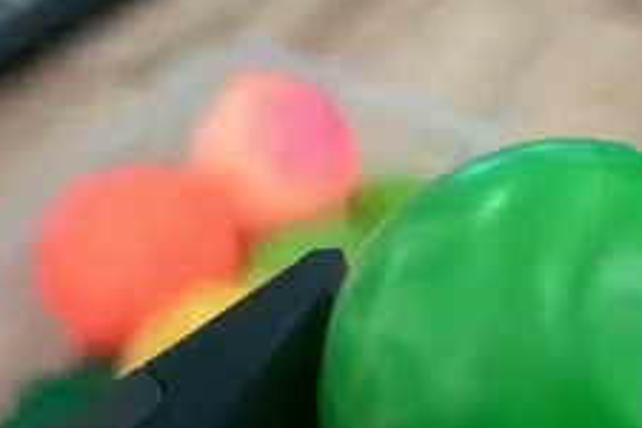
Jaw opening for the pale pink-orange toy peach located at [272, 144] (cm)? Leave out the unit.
4.3
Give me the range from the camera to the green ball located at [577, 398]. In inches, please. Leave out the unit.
2.7
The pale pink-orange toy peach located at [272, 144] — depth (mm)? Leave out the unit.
268
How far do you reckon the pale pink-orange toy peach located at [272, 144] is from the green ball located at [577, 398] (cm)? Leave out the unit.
20.9
